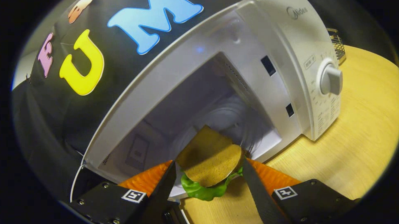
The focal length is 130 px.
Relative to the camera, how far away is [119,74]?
49.3 cm

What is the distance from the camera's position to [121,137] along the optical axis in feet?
0.42

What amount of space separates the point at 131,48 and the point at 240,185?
0.63m

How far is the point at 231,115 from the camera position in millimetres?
296

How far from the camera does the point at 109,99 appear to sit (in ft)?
1.74

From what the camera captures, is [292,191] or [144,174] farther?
[144,174]

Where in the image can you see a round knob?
(331,79)

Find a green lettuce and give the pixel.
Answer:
[203, 190]

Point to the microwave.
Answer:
(271, 59)

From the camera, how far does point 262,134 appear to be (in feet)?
0.68

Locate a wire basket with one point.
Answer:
(337, 44)

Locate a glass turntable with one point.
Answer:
(225, 114)

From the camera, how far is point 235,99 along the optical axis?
0.32 metres

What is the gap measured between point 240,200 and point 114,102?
25.02 inches

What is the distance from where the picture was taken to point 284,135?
162 millimetres

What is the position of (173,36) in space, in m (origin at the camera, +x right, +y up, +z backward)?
(-0.112, 0.344, -0.449)

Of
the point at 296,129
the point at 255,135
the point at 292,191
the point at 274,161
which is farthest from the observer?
the point at 255,135

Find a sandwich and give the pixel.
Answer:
[209,159]

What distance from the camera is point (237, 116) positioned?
0.924 feet

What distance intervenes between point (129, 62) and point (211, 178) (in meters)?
0.56

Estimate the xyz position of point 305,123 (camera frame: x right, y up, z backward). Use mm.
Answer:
(134, -18, -133)

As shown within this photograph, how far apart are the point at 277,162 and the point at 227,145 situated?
0.319 feet

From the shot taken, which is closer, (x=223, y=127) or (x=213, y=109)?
(x=223, y=127)
